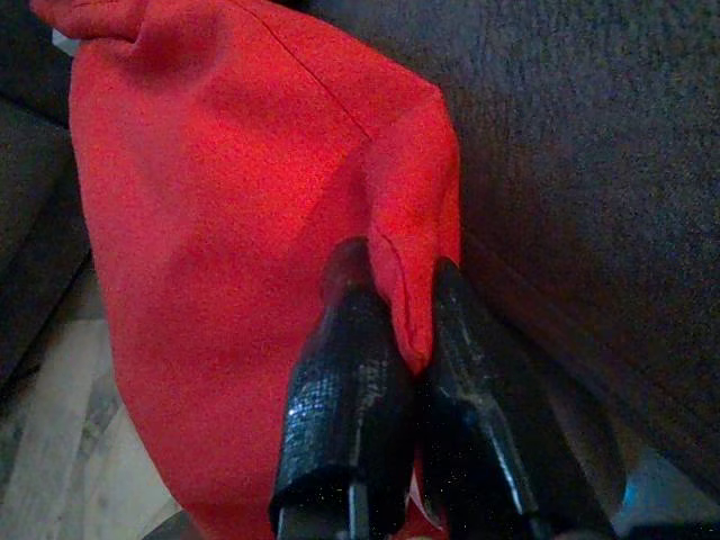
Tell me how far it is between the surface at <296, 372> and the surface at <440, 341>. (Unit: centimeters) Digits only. 2.0
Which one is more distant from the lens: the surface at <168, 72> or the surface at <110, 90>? surface at <110, 90>
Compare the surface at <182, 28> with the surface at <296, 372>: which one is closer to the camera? surface at <296, 372>
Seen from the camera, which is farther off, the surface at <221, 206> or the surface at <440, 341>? surface at <221, 206>
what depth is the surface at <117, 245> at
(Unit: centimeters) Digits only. 14.7
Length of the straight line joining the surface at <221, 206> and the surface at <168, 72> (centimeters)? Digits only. 6.2
